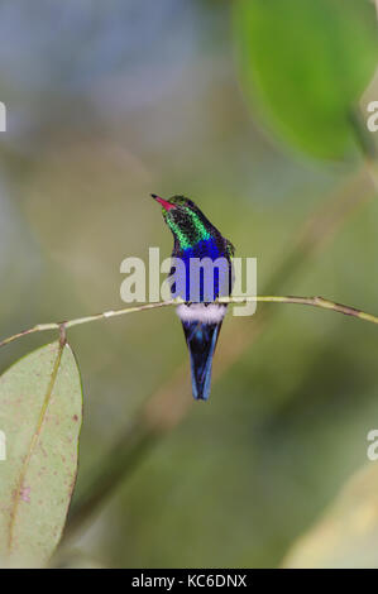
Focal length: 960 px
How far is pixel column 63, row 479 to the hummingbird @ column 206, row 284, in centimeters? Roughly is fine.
8
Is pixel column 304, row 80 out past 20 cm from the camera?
yes
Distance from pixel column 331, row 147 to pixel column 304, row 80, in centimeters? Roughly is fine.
3
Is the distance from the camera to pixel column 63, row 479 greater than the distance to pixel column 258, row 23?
no
